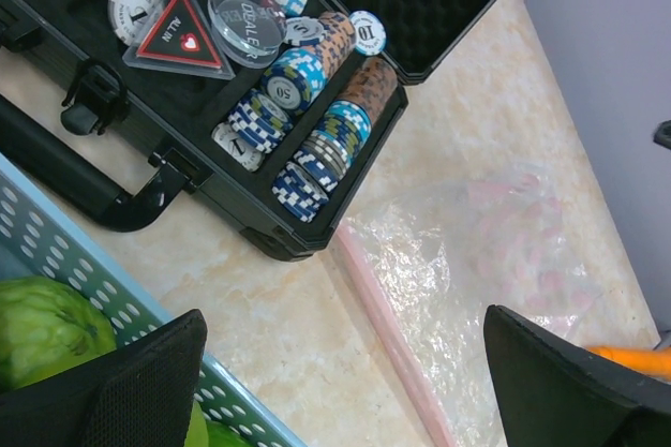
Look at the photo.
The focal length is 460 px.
- fingertip-to-zipper at column 389, row 322 distance (cm): 26
- fingertip-to-green leafy ball at column 35, row 322 distance (cm): 14
